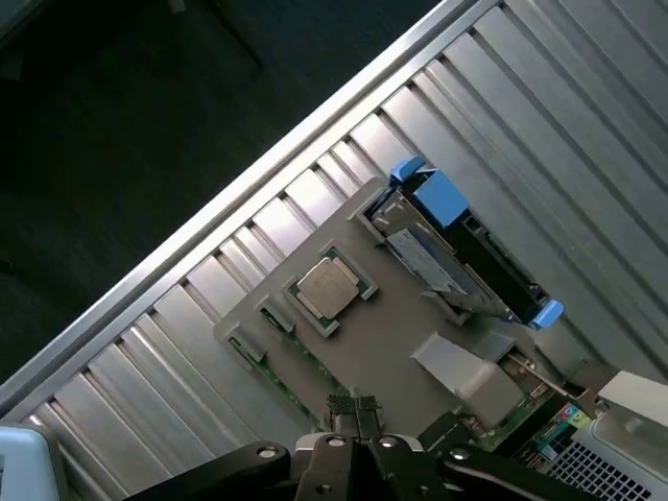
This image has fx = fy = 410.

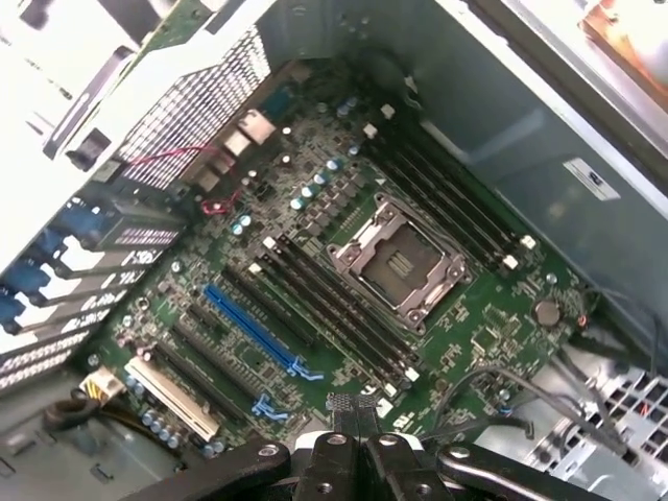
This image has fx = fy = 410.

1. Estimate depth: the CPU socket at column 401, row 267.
33.3 centimeters
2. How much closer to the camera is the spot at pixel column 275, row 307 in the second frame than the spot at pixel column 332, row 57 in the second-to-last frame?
90.5 centimeters
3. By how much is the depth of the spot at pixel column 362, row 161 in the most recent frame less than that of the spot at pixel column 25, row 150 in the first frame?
86.5 centimeters
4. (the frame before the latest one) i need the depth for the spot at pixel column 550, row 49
39.0 centimeters
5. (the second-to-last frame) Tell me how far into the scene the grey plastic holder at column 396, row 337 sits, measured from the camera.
36.8 centimeters
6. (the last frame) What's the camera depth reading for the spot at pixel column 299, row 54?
27.5 centimeters
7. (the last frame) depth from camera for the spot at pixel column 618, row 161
18.4 centimeters
